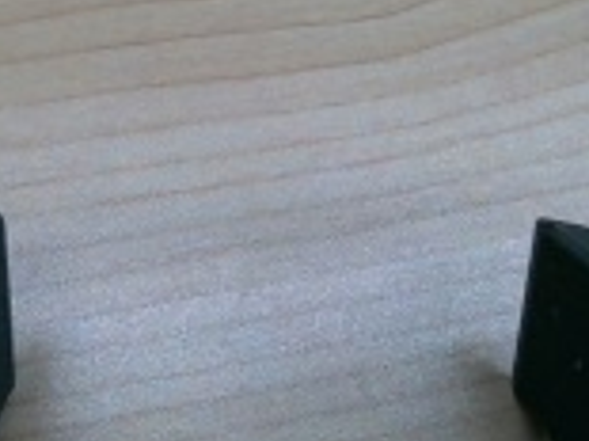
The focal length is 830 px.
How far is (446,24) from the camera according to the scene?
143 millimetres

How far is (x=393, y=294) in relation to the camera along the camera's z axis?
117 millimetres

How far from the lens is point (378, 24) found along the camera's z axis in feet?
0.462

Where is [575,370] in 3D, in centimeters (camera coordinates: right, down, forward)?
(2.7, 1.5, 8.6)

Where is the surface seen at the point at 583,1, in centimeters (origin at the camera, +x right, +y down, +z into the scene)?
(4.9, -3.7, 14.9)

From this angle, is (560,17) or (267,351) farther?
(560,17)

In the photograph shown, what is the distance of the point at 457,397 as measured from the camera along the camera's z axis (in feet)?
0.362

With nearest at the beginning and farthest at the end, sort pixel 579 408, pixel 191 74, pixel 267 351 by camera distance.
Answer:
1. pixel 579 408
2. pixel 267 351
3. pixel 191 74

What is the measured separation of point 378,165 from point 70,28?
0.055 metres

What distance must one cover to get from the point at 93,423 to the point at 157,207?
3.3cm

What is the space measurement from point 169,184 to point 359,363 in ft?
0.123

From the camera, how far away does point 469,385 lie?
0.365ft

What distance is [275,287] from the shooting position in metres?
0.115

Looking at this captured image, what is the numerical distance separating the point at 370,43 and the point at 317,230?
0.037 m

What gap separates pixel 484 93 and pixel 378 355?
0.049 meters

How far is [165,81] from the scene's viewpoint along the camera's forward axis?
130 mm

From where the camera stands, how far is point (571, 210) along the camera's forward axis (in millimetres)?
127

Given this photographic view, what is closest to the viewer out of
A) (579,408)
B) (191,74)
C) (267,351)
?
(579,408)

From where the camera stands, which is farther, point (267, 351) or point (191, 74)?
point (191, 74)

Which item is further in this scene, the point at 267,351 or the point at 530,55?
the point at 530,55

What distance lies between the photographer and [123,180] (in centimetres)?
12.0

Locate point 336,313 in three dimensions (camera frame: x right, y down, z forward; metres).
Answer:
(0.005, 0.013, 0.114)

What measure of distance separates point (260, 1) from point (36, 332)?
68 mm
